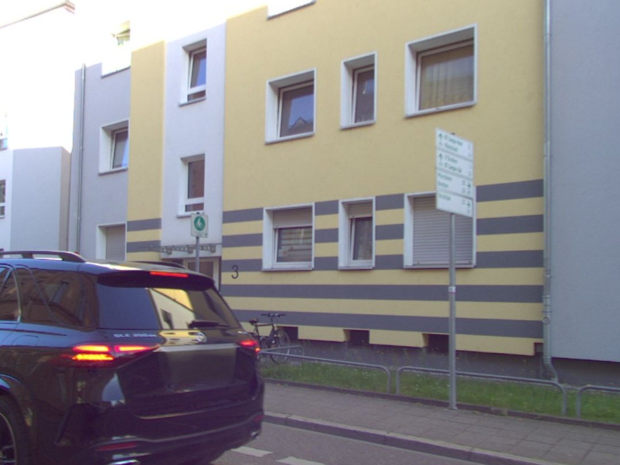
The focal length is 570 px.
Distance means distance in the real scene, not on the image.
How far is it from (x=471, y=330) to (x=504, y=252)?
1.38 metres

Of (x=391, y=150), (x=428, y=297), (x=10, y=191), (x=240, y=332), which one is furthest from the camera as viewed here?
(x=10, y=191)

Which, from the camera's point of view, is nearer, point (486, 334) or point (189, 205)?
point (486, 334)

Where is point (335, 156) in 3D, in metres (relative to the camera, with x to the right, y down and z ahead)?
(0.49, -1.48, 11.89)

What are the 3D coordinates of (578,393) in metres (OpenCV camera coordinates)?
(3.92, 2.33, 8.97)

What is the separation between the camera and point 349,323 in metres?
11.3

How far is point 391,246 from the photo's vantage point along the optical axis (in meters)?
11.1

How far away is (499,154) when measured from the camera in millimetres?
10304

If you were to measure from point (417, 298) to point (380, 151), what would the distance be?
111 inches

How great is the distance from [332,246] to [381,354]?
2.28 meters

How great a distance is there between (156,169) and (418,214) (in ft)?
22.8

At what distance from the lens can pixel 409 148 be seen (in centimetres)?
1113

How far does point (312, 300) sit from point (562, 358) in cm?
455

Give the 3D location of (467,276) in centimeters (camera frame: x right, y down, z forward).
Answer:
(267, 75, 1034)

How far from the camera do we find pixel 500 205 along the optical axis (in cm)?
1019

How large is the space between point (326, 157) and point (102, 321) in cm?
897

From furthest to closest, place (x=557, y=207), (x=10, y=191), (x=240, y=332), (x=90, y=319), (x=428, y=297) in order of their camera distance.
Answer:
(x=10, y=191), (x=428, y=297), (x=557, y=207), (x=240, y=332), (x=90, y=319)

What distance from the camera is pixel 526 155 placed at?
10.1 metres

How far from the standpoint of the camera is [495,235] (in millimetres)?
10175

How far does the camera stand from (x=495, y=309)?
1004 centimetres

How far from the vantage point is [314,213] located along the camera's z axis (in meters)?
12.3

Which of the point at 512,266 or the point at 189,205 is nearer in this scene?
the point at 512,266

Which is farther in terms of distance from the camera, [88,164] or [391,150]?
[88,164]
